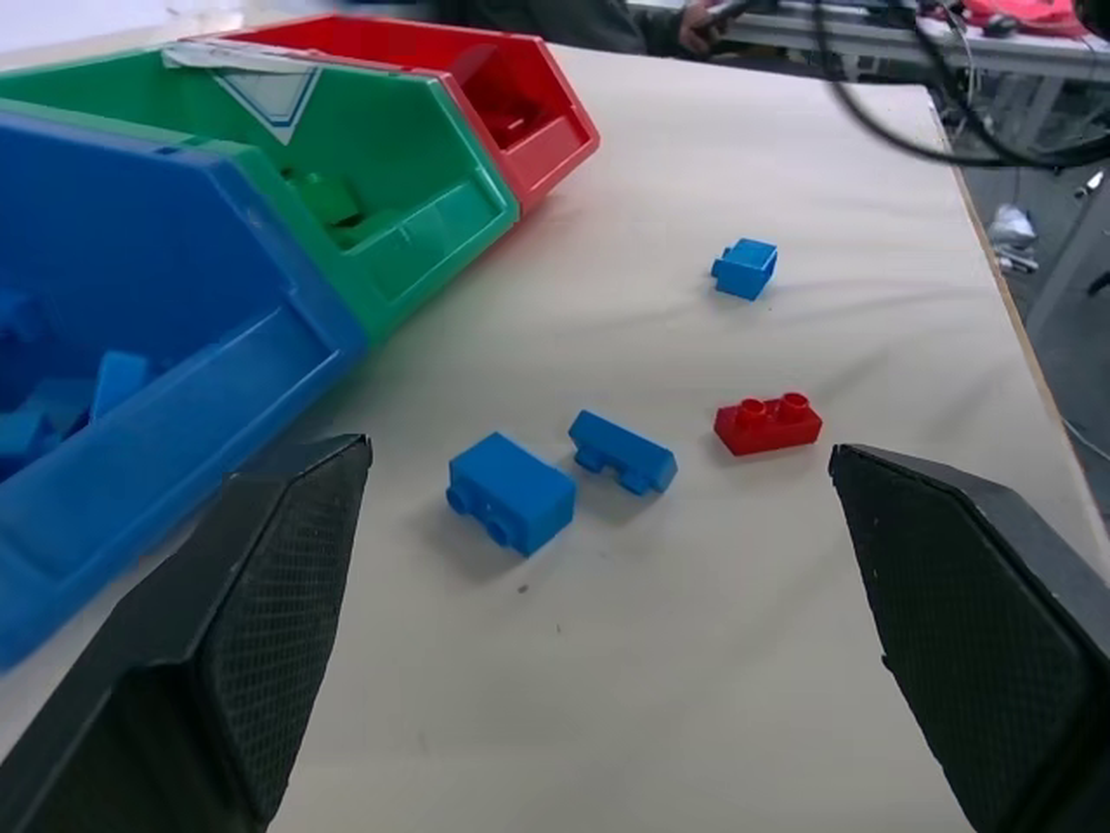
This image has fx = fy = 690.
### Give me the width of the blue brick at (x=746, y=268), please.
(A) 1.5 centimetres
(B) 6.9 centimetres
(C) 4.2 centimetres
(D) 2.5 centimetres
D

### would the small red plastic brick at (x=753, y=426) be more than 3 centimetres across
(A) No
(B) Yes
A

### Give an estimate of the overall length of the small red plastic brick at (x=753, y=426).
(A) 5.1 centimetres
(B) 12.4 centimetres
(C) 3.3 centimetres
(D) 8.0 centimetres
C

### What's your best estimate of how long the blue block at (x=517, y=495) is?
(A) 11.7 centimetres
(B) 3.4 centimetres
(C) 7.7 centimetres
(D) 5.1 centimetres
B

